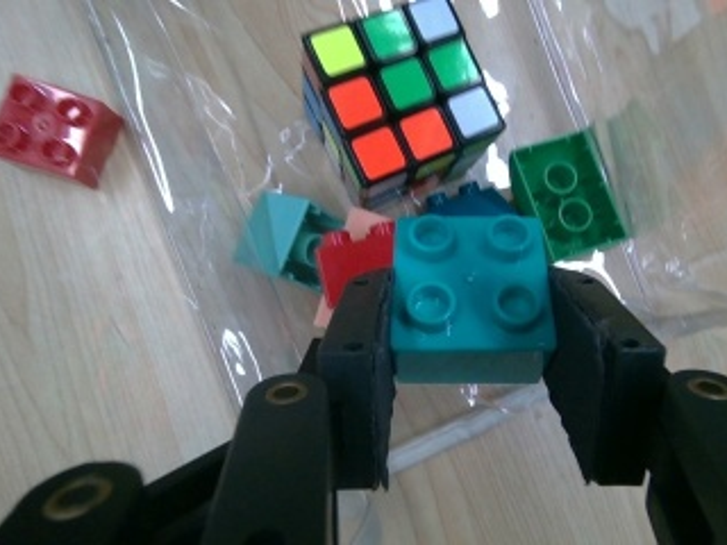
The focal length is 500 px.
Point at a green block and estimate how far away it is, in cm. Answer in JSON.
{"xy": [569, 196], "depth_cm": 19.5}
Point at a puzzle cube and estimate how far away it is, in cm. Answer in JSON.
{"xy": [403, 96], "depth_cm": 16.7}
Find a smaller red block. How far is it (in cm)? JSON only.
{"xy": [348, 250], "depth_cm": 15.5}
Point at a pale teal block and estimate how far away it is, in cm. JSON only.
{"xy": [276, 235], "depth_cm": 18.6}
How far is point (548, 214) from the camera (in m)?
0.195
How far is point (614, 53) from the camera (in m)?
0.249
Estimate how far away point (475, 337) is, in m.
0.087
